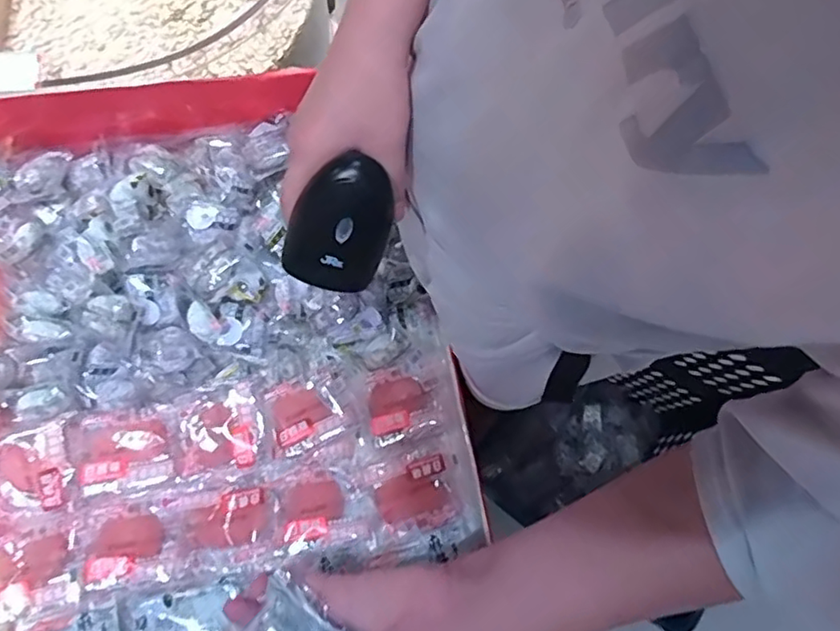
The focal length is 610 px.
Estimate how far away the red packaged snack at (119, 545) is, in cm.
51.2
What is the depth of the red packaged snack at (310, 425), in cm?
56.4
